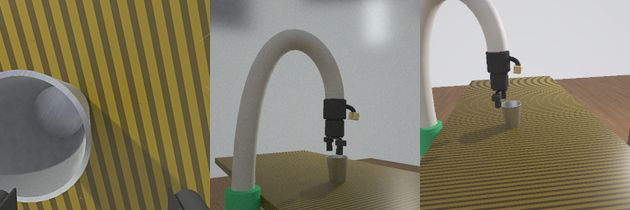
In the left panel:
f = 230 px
camera proximity point 52,195 vs the cup located at 25,134 ... point 52,195
camera proximity point 11,103 vs point 195,149 ... point 11,103
point 101,69 depth from viewpoint (cm) ... 19.3
estimated depth of point 146,82 (cm) ... 19.3
point 186,134 depth (from camera) (cm) ... 19.8
